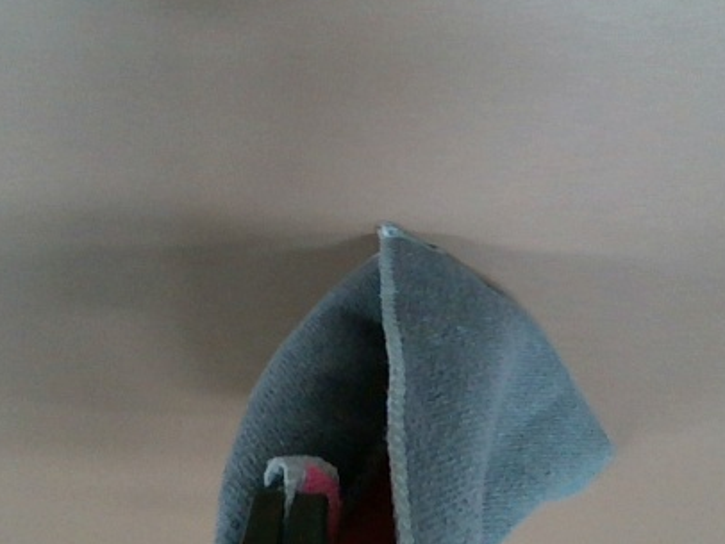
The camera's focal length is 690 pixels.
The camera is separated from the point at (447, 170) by 25 centimetres.
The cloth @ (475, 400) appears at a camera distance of 20 centimetres.
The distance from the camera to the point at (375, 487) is 18 centimetres.
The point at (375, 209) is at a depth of 26 centimetres.
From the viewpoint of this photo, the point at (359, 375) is 20 centimetres away.
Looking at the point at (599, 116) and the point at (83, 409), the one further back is the point at (83, 409).
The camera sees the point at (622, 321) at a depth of 28 centimetres.
